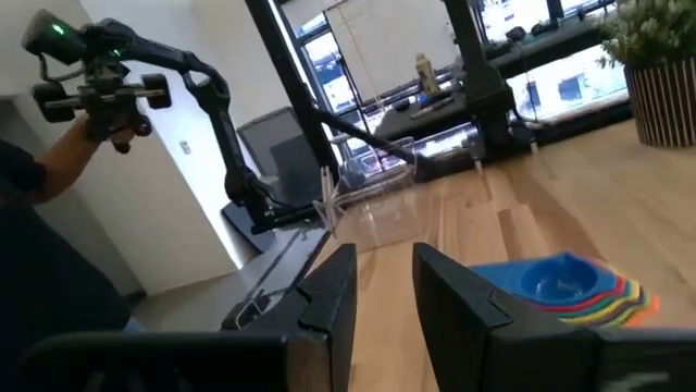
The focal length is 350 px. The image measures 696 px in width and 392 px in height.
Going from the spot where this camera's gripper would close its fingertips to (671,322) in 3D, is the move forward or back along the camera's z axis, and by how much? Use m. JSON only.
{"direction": "forward", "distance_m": 0.155}

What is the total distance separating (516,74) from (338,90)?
2.820 m

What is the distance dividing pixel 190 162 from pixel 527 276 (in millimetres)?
3207

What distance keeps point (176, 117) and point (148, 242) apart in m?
1.211

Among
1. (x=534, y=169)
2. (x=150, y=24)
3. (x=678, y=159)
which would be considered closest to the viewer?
(x=678, y=159)

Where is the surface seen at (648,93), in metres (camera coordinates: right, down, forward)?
(0.400, -0.143, 0.478)

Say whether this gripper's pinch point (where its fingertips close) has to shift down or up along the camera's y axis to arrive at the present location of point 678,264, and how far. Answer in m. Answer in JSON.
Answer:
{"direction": "down", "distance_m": 0.040}

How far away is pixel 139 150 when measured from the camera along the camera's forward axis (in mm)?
2926

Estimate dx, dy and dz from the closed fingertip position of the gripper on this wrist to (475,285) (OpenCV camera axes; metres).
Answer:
(0.015, 0.000, -0.033)

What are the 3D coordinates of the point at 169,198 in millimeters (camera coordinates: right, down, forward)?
(-1628, 7, 3066)

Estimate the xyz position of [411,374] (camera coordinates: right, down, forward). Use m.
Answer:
(0.051, 0.159, 0.319)

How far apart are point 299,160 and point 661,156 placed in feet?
6.713

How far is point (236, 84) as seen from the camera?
3448 millimetres

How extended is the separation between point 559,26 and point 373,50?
2.440m

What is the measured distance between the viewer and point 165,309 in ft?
10.223

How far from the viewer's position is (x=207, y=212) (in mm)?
3081

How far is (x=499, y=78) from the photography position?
2.176 feet

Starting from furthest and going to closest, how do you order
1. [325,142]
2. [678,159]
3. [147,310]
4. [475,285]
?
[147,310], [325,142], [678,159], [475,285]

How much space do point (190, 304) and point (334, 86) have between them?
8.048 ft

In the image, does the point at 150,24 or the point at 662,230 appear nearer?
the point at 662,230

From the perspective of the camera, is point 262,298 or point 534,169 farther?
point 534,169

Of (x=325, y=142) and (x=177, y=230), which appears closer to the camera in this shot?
(x=325, y=142)

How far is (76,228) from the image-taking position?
3382mm

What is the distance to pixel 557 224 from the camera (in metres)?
0.435

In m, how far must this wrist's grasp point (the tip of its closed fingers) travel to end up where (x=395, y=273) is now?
0.386

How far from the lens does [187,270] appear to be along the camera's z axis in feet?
10.952

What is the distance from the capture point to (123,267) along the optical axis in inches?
136.16
